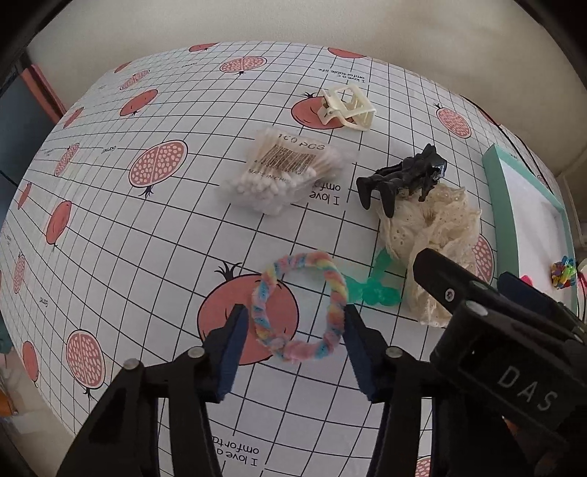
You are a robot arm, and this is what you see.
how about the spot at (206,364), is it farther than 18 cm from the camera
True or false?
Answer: false
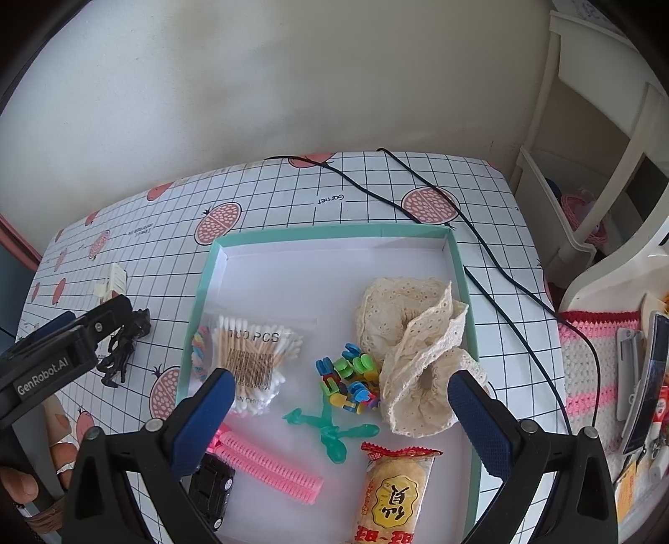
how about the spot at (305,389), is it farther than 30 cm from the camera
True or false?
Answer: false
